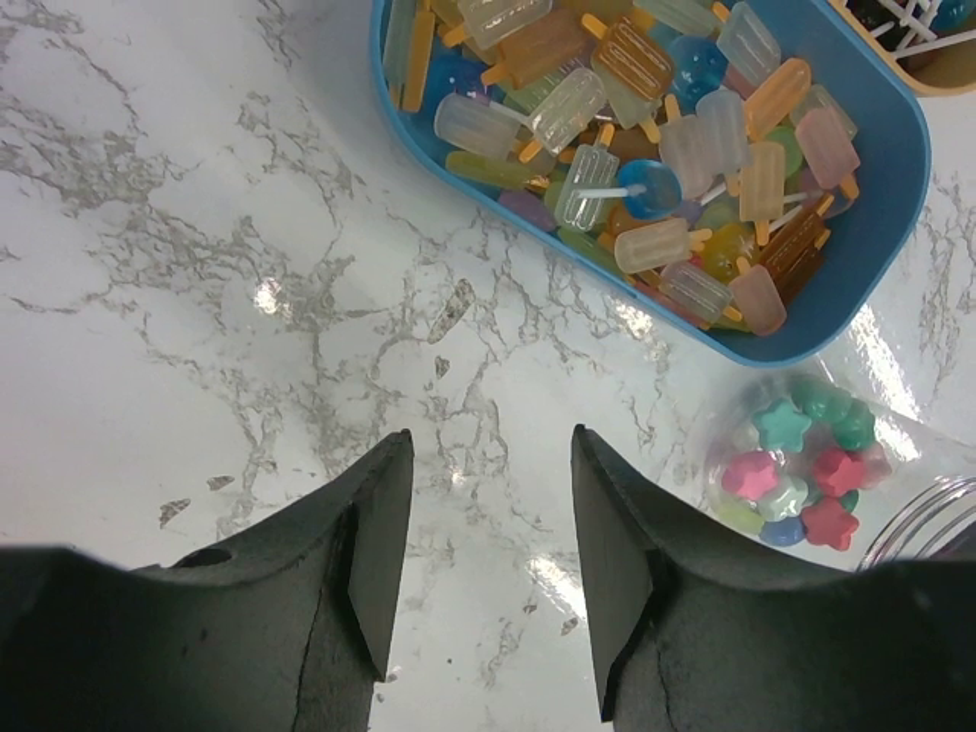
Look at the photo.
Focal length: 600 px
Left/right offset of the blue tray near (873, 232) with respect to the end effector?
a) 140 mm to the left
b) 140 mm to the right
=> b) 140 mm to the right
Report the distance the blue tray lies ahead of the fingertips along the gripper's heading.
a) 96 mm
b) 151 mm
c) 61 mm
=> a) 96 mm
